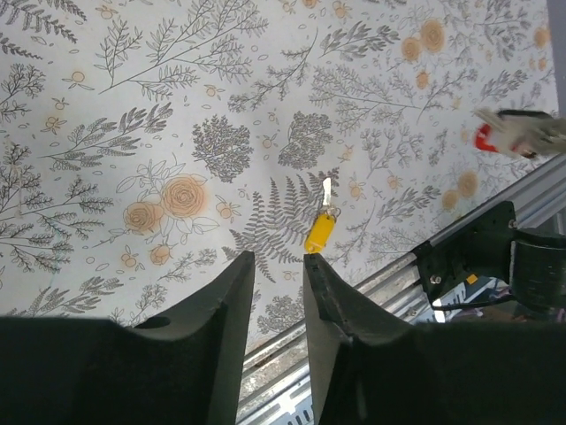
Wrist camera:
I want to know how far pixel (130,177) is from the camera. -> Approx. 29.8 cm
Depth estimate for pixel (508,236), please. -> Approx. 43.6 cm
What's the distance to pixel (455,111) from the camera position? -> Approx. 45.6 cm
How far does the camera sit from pixel (35,26)? -> Approx. 25.7 cm
